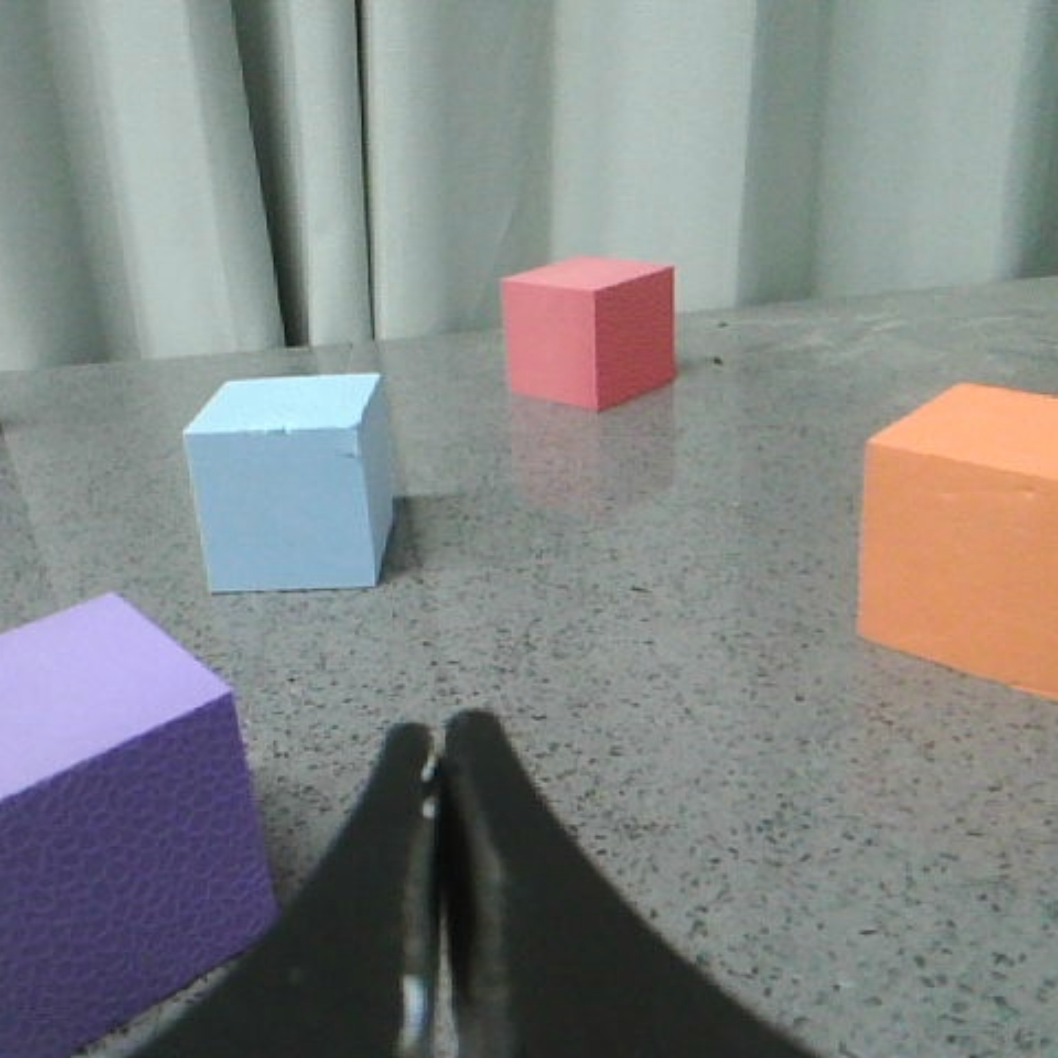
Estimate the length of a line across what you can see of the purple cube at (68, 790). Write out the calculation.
Physical span ~ 8.3 cm
Edge pixels: (8, 634), (150, 1004)
Span in pixels = sqrt((150 - 8)**2 + (1004 - 634)**2) = 396 px
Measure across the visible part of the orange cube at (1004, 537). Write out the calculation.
Physical span ~ 8.5 cm
Edge pixels: (999, 679), (1011, 390)
Span in pixels = sqrt((1011 - 999)**2 + (679 - 390)**2) = 289 px
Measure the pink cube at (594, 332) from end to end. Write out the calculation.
Physical span ~ 8.4 cm
Edge pixels: (506, 335), (673, 331)
Span in pixels = sqrt((673 - 506)**2 + (335 - 331)**2) = 167 px
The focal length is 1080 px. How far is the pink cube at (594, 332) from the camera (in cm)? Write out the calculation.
Distance from the camera = focal length * physical span / span in pixels = 1080 * 8.4 / 167 = 54.3 cm
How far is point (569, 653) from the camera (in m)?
0.330
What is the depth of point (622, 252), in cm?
70.4
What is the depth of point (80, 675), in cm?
22.5
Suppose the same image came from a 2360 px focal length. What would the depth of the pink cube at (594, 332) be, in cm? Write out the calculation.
Distance from the camera = focal length * physical span / span in pixels = 2360 * 8.4 / 167 = 118.7 cm
